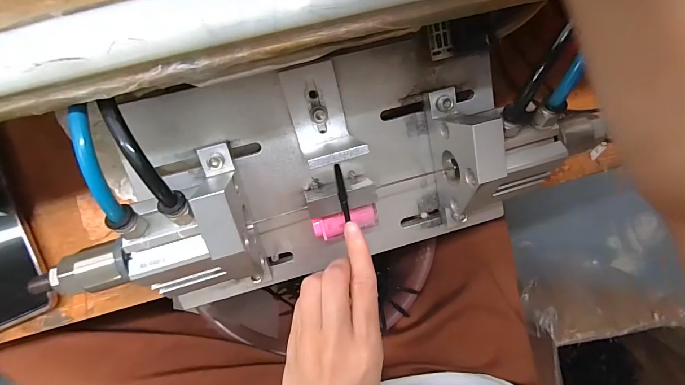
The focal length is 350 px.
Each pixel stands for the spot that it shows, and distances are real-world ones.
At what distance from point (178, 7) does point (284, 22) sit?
1.78 inches

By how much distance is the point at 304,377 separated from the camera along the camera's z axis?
217 mm

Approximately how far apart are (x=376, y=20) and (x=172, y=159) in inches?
6.49

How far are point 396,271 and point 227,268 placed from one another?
1.067ft

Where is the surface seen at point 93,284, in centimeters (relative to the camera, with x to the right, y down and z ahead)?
(-15.3, 5.6, 21.5)

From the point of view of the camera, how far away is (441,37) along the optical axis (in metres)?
0.23

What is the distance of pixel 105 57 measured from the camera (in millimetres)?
149

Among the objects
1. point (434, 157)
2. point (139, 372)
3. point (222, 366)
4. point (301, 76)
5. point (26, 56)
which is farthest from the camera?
point (222, 366)

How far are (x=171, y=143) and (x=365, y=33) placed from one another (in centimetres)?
15.3

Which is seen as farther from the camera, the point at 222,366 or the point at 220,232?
the point at 222,366

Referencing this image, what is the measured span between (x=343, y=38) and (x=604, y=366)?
90.7 centimetres

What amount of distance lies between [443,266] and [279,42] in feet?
1.27

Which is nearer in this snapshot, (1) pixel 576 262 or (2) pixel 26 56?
(2) pixel 26 56

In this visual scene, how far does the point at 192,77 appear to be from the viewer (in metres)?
0.17

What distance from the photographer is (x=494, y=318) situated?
43.3cm

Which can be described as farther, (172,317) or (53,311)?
(172,317)

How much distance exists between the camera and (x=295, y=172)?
0.868 feet

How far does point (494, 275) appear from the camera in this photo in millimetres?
442

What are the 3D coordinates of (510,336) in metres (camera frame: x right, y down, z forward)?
(0.205, 0.176, 0.429)

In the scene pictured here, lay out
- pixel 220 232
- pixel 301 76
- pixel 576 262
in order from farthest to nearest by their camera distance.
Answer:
pixel 576 262 > pixel 301 76 > pixel 220 232

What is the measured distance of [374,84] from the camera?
0.26 metres

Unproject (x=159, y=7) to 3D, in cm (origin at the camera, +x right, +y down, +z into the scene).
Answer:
(-7.8, -7.9, 15.0)

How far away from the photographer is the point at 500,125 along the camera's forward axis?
0.688 ft
